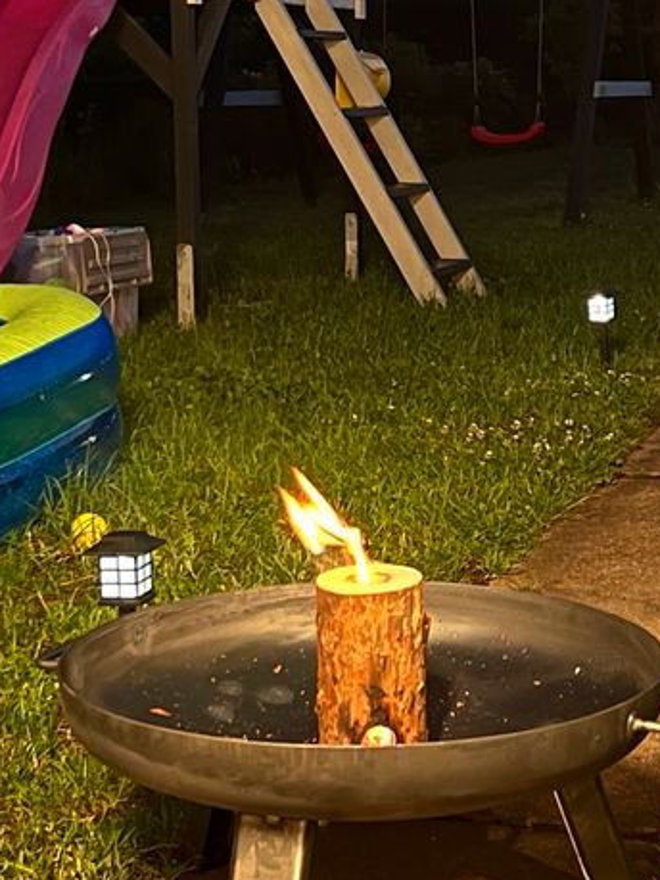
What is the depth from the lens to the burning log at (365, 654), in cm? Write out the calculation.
Edge pixels: (372, 563), (371, 741)
Physical size parallel to the image plane: about 29.1 cm
Size in the image = sqrt((372 - 371)^2 + (741 - 563)^2) = 178 px
Focal length: about 1870 px
Depth = focal length * physical size / size in the image = 1870 * 29.1 / 178 = 305.7 cm
